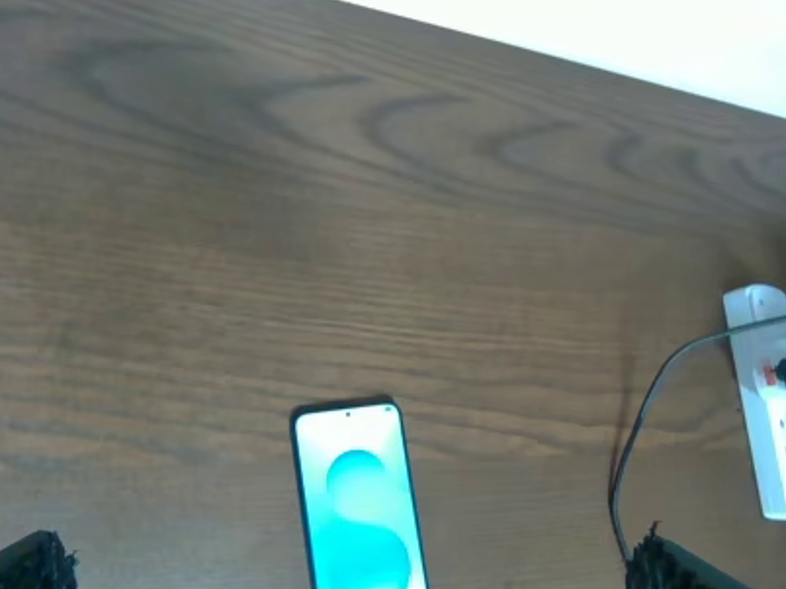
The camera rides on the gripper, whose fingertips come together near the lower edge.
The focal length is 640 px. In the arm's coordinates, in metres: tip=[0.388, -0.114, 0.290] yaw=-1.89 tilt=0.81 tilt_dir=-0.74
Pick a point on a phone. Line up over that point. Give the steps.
Phone: pixel (356, 492)
Going straight down, the gripper lands at: (143, 531)
Gap right in the picture ≈ 0.127 m
Gap up in the picture ≈ 0.025 m
Picture right, in the arm's axes = (cos(yaw), sin(yaw)) = (cos(-1.89), sin(-1.89)) = (-0.314, -0.949)
Picture up, in the arm's axes = (-sin(yaw), cos(yaw)) = (0.949, -0.314)
Move = gap right · picture right + gap up · picture up = 0.127 · (-0.314, -0.949) + 0.025 · (0.949, -0.314) = (-0.016, -0.128) m
Target = tip + move = (0.388, -0.114) + (-0.016, -0.128) = (0.372, -0.242) m
Length of the move = √((-0.016)² + (-0.128)²) = 0.129 m
Already lined up (within 0.02 m)? 0.129 ≥ 0.02, so no
